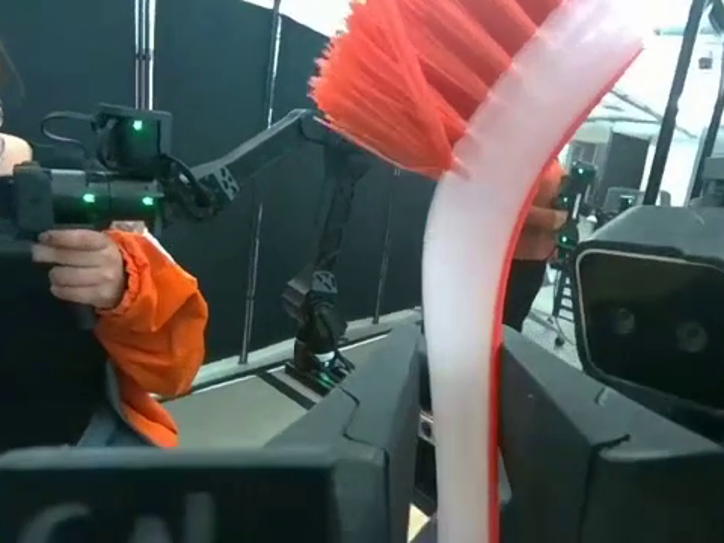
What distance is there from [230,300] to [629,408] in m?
2.56

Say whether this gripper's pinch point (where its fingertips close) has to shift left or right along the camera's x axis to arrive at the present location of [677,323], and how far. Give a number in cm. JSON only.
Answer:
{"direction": "right", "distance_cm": 6.7}

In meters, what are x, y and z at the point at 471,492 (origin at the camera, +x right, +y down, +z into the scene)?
(0.021, 0.043, 0.093)

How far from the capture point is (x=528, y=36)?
0.08 meters

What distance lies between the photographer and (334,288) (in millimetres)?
764

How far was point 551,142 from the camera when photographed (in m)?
0.08

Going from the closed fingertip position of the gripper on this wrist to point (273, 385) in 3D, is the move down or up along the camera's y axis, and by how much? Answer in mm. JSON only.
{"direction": "down", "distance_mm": 551}

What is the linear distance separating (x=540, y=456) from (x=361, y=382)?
30mm

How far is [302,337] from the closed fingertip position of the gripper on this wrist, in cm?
67.6

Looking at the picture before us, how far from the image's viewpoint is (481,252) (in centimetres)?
8.7

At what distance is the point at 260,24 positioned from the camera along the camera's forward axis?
2085 mm

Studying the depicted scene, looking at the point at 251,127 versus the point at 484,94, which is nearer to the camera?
the point at 484,94

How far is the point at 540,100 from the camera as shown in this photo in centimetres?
7.9

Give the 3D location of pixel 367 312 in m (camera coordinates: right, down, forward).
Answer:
(0.045, 0.280, 3.329)

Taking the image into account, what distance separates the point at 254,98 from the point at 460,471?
7.456ft

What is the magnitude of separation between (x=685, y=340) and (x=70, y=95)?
200.0 centimetres

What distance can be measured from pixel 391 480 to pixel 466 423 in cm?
2.6

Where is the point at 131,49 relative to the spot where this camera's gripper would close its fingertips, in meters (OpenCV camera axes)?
(-0.834, -0.812, 1.684)

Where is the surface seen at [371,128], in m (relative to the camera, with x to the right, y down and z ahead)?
(0.002, -0.026, 0.090)

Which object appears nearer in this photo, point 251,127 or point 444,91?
point 444,91

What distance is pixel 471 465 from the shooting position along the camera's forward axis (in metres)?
0.09

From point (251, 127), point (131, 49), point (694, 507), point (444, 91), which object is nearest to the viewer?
point (694, 507)

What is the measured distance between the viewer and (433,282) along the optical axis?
0.09 metres

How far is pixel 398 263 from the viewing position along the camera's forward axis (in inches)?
134.01

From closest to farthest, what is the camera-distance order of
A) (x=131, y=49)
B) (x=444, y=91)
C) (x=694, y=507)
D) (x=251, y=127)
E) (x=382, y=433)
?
(x=694, y=507)
(x=382, y=433)
(x=444, y=91)
(x=131, y=49)
(x=251, y=127)

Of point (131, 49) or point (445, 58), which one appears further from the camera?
point (131, 49)

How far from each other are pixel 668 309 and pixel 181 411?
228.7 cm
